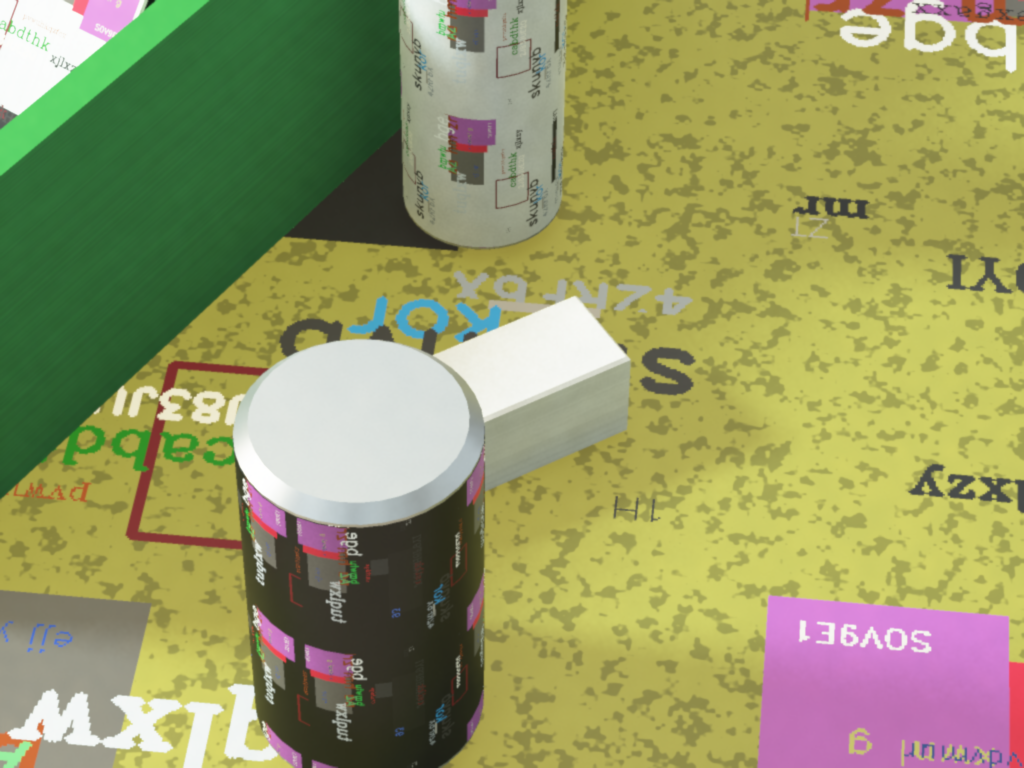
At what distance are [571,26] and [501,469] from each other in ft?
0.725

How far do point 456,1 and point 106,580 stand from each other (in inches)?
8.09

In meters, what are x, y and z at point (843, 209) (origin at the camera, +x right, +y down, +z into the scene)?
(0.112, -0.059, 1.046)

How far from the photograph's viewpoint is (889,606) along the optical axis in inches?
36.55

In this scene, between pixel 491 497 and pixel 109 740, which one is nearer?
pixel 109 740

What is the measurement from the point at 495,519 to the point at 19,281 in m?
0.161

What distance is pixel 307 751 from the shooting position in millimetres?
870

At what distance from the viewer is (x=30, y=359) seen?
93.4cm

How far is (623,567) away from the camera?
938mm

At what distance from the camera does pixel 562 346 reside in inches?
37.56

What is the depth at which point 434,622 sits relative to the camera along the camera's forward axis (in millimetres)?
832

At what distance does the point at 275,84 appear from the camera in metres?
0.987

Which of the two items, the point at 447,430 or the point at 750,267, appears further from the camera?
the point at 750,267

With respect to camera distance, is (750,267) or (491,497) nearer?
(491,497)

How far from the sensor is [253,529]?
2.680ft

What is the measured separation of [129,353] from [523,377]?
130mm

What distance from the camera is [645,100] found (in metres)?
1.083

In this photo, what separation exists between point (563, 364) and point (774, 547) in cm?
8.5

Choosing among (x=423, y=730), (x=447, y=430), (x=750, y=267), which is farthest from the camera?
(x=750, y=267)

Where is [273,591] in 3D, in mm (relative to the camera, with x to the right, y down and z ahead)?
(-63, 55, 827)

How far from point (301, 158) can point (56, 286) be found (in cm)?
12.3

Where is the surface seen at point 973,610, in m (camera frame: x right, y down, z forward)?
(0.138, 0.068, 0.928)

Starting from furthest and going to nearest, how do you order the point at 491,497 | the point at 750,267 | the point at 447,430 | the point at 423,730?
1. the point at 750,267
2. the point at 491,497
3. the point at 423,730
4. the point at 447,430
